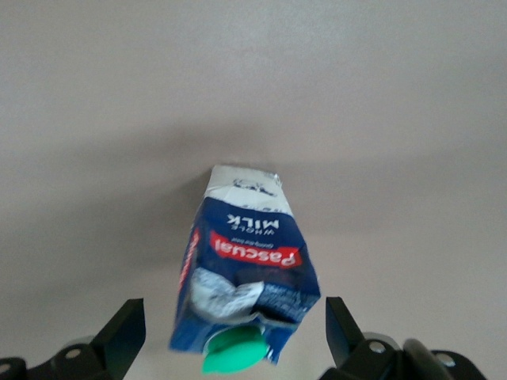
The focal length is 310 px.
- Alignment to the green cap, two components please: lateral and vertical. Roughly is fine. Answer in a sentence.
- Lining the jaws up with the green cap requires a translation of 0.00 m right and 0.02 m down.
